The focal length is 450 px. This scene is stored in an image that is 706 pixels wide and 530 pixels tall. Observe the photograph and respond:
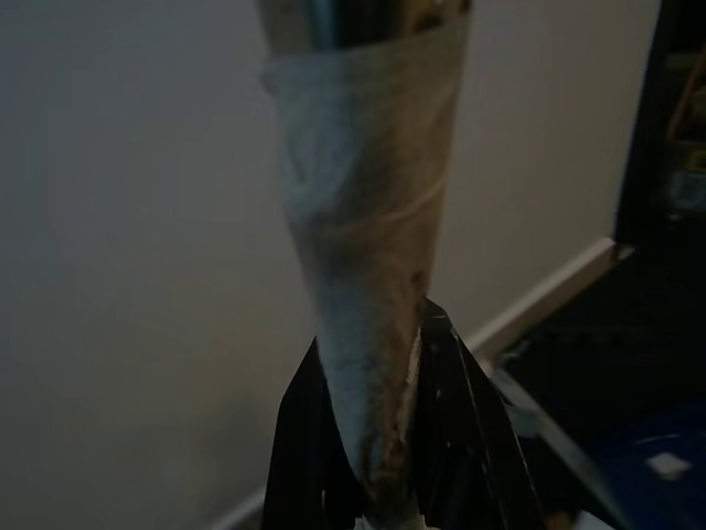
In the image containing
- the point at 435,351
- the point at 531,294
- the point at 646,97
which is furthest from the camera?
the point at 531,294

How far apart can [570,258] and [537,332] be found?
147mm

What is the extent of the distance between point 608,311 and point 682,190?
0.902 feet

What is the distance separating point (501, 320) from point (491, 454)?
755mm

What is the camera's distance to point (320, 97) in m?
0.055

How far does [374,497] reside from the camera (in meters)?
0.069

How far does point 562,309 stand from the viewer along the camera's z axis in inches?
33.30

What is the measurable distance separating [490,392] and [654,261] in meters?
0.953

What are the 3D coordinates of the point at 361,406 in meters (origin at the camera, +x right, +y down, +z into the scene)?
(0.001, 0.020, 0.063)

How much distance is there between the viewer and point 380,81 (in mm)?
53

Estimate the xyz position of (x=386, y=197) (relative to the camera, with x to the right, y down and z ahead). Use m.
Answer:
(0.004, -0.008, 0.059)

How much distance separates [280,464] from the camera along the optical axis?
0.208ft

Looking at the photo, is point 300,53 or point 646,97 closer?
point 300,53

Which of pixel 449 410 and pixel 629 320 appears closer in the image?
pixel 449 410

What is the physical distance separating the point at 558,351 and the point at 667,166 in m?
0.400

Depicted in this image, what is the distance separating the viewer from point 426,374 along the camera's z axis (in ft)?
0.238

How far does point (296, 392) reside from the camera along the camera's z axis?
73 mm

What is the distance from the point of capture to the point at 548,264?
76.4cm

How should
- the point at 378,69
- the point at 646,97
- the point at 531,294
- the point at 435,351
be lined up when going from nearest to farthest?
1. the point at 378,69
2. the point at 435,351
3. the point at 646,97
4. the point at 531,294

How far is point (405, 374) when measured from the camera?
0.064 meters

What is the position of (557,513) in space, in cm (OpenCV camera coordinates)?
(29.5, 37.0, 65.3)

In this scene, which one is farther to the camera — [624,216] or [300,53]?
[624,216]

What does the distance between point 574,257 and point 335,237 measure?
83.3cm
